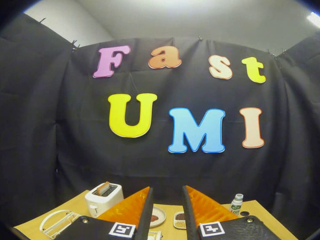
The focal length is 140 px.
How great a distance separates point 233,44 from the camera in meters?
0.96

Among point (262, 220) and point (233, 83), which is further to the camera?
point (233, 83)

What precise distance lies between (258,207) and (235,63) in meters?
1.17

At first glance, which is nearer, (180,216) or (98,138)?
(180,216)

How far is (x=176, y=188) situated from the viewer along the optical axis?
76.5 cm

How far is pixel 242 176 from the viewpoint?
2.397 feet

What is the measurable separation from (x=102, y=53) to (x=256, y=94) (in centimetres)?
126.6

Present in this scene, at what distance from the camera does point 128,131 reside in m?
0.86

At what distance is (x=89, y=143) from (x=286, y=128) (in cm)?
142.2

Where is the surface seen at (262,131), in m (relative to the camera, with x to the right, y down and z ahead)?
(0.696, 0.071, 0.778)

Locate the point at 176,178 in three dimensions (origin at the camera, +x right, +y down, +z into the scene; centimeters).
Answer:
(9.5, 40.7, 77.9)

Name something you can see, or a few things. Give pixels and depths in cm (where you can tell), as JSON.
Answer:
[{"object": "white dish rack", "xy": [56, 224]}, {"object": "plate", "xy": [160, 214], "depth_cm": 55.7}]

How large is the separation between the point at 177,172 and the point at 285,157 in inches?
31.26

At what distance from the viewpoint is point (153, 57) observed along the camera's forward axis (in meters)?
0.98

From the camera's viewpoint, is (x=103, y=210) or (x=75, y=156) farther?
(x=75, y=156)

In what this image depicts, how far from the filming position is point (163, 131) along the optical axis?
845 millimetres

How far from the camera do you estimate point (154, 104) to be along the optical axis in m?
0.89

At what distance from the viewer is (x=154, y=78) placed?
92.3 cm
